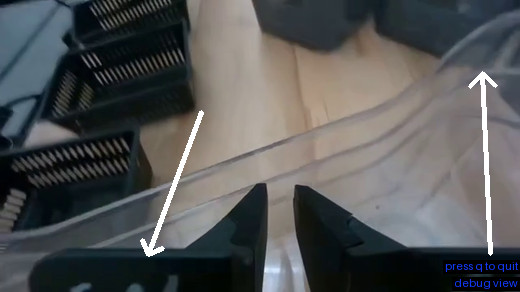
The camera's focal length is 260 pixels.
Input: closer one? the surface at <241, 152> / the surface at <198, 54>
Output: Of the surface at <241, 152> and the surface at <198, 54>, the one in front from the camera's view is the surface at <241, 152>.
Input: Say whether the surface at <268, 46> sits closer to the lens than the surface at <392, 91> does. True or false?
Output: false
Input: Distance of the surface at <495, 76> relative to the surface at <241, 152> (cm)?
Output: Taking depth into account, the surface at <241, 152> and the surface at <495, 76> are 26.1cm apart.
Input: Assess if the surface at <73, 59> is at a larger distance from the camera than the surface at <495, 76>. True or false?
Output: true
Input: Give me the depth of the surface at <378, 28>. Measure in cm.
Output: The surface at <378, 28> has a depth from the camera of 31.5cm.
